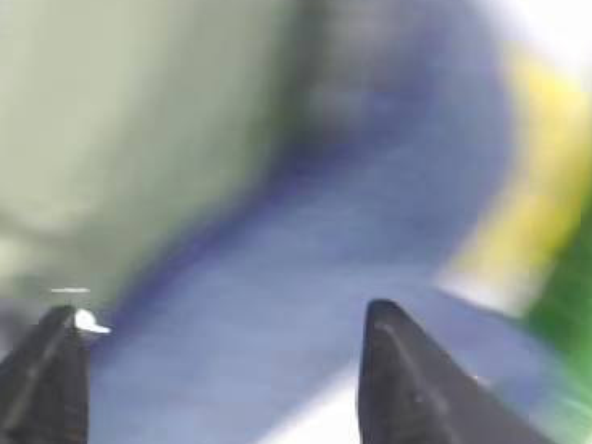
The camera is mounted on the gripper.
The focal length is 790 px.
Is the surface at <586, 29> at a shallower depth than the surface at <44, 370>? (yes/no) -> no
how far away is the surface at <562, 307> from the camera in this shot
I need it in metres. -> around 0.236 m
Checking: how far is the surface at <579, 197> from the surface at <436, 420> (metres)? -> around 0.164 m
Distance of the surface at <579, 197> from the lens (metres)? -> around 0.234 m
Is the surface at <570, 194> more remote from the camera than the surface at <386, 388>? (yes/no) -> yes
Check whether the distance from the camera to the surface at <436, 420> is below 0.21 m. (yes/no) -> yes
